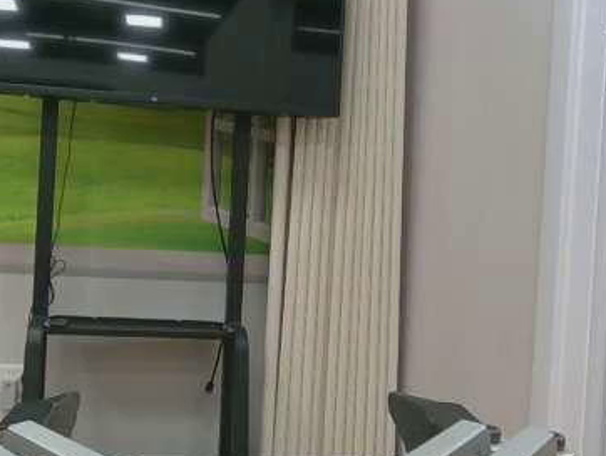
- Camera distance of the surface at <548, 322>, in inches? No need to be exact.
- roughly 51 in
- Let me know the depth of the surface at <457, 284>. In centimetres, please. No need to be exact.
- roughly 164 cm
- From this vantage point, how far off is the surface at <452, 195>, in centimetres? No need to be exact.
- roughly 170 cm
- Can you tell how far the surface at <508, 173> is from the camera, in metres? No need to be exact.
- roughly 1.48 m
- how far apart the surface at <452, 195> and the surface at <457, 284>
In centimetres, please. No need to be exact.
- roughly 22 cm
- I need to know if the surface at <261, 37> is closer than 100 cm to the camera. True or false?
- false
